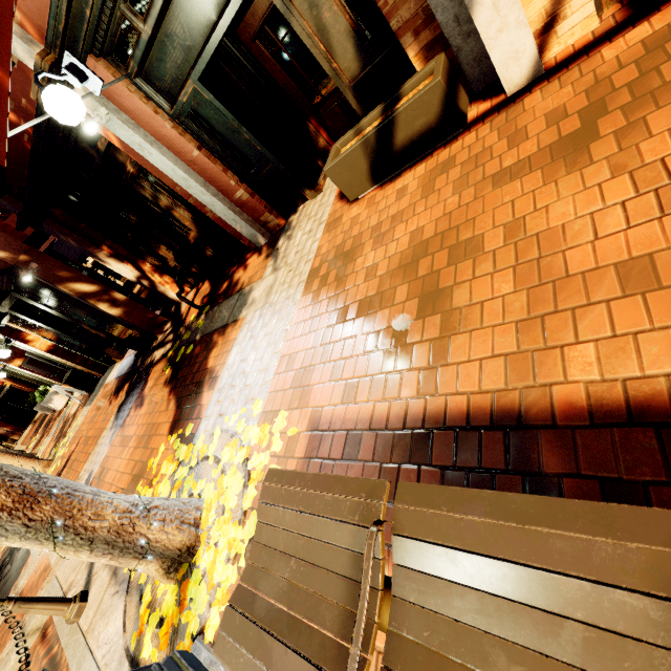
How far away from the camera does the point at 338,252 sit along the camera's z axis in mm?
3760

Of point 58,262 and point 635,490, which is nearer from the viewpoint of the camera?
point 635,490

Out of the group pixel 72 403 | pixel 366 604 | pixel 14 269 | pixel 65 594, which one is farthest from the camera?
pixel 72 403

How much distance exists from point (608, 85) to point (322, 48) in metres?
2.77

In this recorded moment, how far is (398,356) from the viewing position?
90.4 inches

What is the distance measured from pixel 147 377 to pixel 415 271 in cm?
660

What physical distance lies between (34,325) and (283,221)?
30.1 feet

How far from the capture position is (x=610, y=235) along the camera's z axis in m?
1.70

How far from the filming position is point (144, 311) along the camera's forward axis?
321 inches

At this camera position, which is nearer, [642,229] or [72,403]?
[642,229]

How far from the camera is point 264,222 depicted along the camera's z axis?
19.0 ft

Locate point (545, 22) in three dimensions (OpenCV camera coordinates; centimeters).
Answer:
(165, -246, 264)

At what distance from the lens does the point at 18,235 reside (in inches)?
599

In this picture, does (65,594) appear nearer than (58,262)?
Yes

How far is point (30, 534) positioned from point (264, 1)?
5999 millimetres

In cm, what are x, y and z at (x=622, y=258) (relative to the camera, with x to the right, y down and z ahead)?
(136, -37, 160)

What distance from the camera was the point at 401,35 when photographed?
128 inches

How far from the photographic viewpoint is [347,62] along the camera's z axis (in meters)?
3.68

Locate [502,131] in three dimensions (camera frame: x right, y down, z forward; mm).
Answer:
(1376, -1677, 2760)

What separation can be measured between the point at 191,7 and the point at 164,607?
575cm

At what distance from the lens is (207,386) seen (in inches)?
177

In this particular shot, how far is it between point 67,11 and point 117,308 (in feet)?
18.1

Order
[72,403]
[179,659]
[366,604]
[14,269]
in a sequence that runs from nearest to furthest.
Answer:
[366,604] → [179,659] → [14,269] → [72,403]
